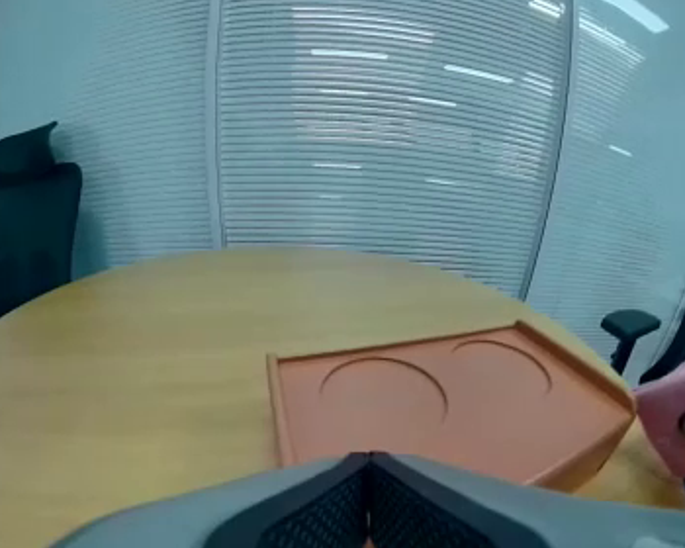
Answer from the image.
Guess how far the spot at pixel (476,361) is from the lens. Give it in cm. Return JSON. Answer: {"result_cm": 21.5}
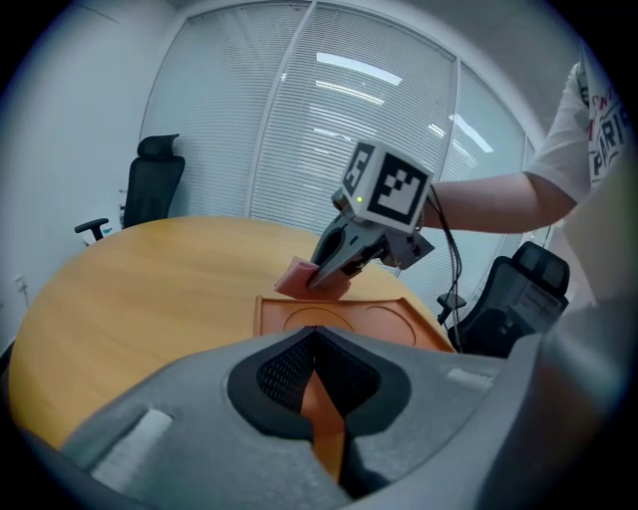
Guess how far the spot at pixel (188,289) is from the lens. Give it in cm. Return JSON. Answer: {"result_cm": 22.5}
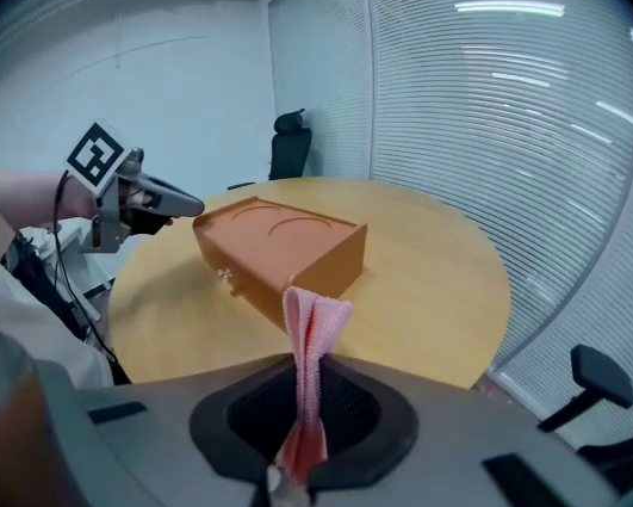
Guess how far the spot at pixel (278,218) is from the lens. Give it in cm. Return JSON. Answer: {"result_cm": 26.7}
